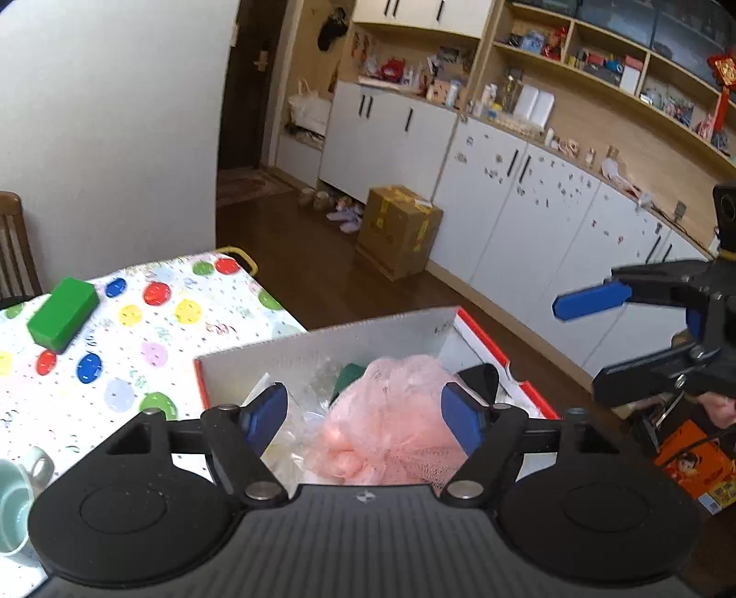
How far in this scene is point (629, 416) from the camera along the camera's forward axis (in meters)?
1.402

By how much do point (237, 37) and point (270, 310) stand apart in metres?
2.686

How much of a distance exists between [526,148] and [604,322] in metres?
0.928

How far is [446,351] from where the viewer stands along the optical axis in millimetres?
395

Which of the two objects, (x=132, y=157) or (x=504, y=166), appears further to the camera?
(x=504, y=166)

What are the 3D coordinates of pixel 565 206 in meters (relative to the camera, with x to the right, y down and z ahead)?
(0.936, -0.465, 1.364)

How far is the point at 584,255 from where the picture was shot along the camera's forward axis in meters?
1.375

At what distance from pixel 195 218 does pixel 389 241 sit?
1.018 m

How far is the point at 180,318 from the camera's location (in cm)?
39.8

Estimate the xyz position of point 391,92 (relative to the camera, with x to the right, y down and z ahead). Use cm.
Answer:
(15.8, -129.3, 178.9)

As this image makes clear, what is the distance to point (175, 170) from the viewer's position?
988 millimetres

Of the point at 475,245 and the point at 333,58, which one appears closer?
the point at 475,245

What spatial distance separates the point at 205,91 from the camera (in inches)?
34.56

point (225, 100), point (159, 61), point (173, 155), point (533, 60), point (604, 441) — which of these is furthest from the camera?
point (225, 100)

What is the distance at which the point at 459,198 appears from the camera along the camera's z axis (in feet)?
5.721

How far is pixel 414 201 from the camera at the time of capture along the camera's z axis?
5.934ft

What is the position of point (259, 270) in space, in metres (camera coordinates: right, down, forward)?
(-0.550, -0.186, 1.736)

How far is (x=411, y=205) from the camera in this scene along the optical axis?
174.0cm

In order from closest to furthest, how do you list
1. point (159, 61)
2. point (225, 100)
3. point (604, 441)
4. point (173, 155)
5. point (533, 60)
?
point (604, 441)
point (159, 61)
point (173, 155)
point (533, 60)
point (225, 100)

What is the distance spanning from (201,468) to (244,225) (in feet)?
6.564

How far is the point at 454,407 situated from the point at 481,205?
68.45 inches

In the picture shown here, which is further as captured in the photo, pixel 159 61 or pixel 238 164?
pixel 238 164

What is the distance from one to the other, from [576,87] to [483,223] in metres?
0.984
